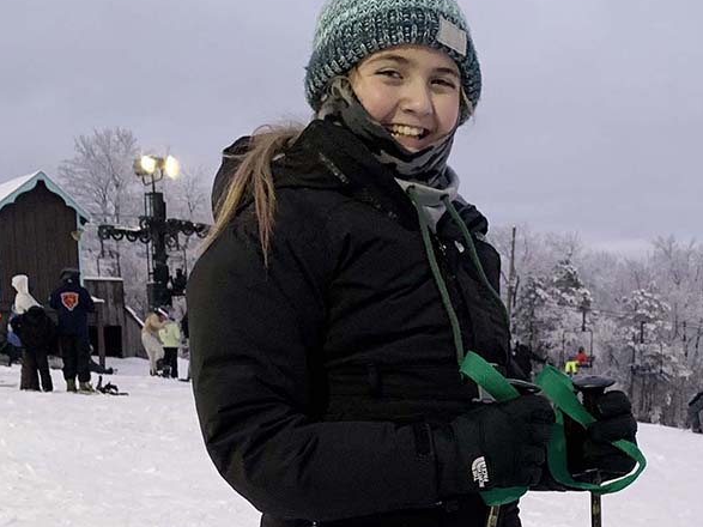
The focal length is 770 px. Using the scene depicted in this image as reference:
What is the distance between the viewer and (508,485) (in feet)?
4.28

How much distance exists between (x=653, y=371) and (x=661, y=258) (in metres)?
10.4

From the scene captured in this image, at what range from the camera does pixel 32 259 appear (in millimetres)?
23495

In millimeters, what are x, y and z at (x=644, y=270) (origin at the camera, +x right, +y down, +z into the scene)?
(19207, 434, 48879)

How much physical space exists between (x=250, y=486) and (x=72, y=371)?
39.1 feet

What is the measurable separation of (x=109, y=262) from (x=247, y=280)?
137ft

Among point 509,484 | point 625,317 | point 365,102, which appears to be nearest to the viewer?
point 509,484

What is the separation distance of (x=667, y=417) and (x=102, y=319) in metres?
31.8

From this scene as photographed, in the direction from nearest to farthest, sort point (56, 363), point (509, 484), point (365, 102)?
point (509, 484)
point (365, 102)
point (56, 363)

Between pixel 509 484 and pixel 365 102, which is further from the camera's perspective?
pixel 365 102

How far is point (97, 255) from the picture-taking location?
41251mm

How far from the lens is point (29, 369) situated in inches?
480

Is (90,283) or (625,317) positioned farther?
(625,317)

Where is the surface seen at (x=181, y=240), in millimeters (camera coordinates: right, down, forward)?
(-8460, -1178, 40193)

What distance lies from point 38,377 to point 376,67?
12.3 metres

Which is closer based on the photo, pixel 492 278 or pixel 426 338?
pixel 426 338

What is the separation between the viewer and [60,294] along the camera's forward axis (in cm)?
1243

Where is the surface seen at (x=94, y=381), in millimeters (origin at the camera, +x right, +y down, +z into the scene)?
(-5041, 2332, 16006)

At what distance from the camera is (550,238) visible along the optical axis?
5047 centimetres

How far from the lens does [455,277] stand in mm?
1504

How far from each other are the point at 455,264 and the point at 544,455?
0.41 m

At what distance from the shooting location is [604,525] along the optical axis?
227 inches

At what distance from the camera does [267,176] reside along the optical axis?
1475 millimetres
